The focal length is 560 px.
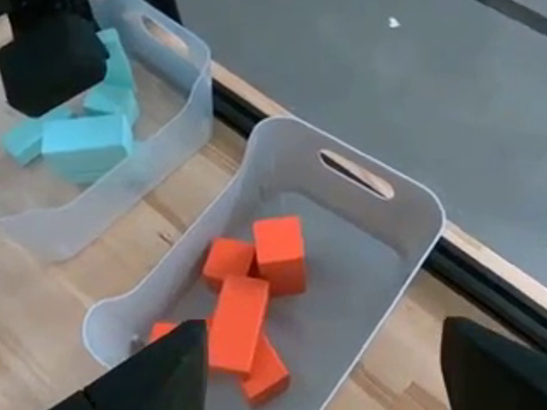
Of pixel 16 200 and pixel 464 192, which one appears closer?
pixel 16 200

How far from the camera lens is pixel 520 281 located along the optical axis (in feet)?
1.26

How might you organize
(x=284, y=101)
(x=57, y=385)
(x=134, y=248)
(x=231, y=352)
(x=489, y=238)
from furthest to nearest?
(x=284, y=101) > (x=489, y=238) > (x=134, y=248) > (x=57, y=385) > (x=231, y=352)

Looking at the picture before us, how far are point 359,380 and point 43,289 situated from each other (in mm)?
241

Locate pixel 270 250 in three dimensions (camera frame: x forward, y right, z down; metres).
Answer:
(0.348, -0.002, 0.029)

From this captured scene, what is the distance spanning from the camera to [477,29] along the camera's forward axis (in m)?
1.80

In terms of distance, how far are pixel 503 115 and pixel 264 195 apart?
4.506 ft

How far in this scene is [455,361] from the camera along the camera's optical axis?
96 mm

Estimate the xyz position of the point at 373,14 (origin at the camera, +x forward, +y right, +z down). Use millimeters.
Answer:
(1856, 328, -621)

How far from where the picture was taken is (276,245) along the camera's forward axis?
349 mm

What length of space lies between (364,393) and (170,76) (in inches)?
12.30

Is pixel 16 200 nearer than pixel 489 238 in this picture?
Yes

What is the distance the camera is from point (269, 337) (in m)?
0.38

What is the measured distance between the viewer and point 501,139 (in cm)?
156.3

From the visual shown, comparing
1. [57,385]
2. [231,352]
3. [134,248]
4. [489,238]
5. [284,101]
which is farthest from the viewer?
[284,101]

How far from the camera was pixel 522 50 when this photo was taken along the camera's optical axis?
1740mm

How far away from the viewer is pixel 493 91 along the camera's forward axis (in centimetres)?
165.7

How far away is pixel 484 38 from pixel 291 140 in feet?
5.27

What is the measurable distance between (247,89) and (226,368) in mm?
261

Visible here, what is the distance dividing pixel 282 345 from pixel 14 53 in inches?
10.39

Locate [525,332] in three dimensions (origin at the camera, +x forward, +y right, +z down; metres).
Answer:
(0.365, 0.170, 0.086)

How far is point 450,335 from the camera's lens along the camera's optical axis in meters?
0.10
